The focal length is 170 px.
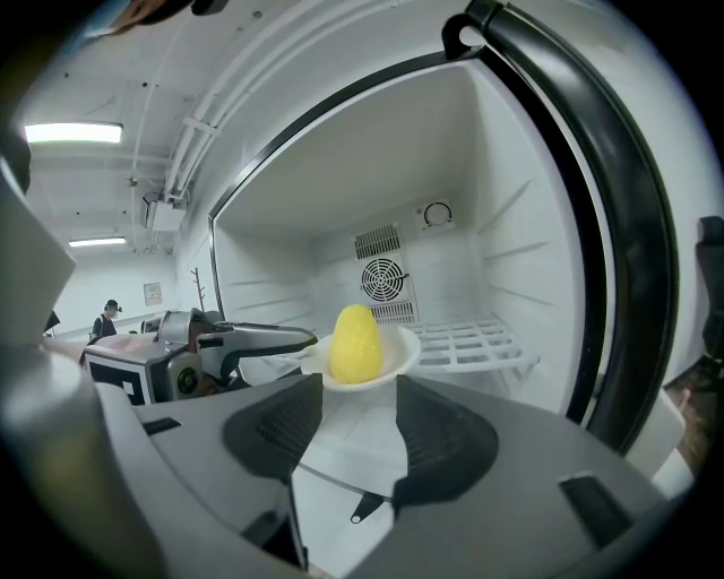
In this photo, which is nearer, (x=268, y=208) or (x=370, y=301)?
(x=268, y=208)

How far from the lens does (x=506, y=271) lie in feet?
0.49

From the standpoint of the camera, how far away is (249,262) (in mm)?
271

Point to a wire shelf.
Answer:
(468,336)

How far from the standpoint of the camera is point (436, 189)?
24.8 centimetres

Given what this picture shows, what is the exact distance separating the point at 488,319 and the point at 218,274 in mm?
417

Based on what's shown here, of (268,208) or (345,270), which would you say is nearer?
(268,208)

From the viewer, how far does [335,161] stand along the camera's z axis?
168 millimetres

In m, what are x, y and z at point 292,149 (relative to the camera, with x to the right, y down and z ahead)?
(-0.066, -0.143, 0.138)

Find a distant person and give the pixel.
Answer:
(110, 312)

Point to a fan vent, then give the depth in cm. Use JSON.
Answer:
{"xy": [382, 278], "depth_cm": 32.2}

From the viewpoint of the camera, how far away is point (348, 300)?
366 mm

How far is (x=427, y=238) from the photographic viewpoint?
280 mm

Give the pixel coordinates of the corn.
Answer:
(355, 344)

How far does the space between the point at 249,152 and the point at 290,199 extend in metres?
1.95

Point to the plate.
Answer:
(402,348)

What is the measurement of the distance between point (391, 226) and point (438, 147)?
16.2cm

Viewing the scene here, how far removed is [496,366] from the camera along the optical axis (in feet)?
0.36

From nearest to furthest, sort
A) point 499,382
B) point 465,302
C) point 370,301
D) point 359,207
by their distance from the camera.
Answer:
point 499,382
point 465,302
point 359,207
point 370,301

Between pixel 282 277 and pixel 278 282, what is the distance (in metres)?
0.01

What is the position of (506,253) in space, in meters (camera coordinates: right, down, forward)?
(0.153, -0.038, 0.142)

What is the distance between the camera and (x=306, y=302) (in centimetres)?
37.9
